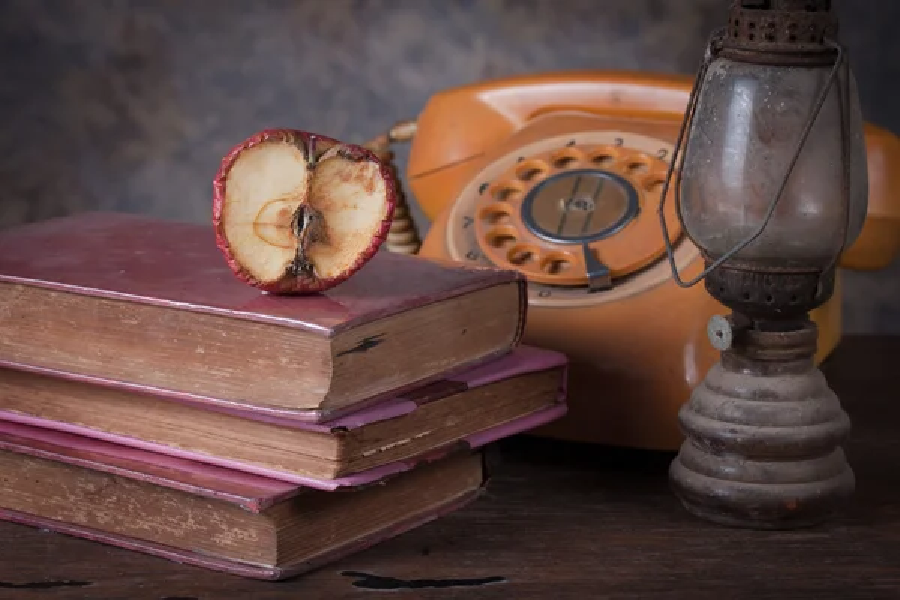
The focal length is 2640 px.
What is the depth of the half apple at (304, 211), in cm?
101.9
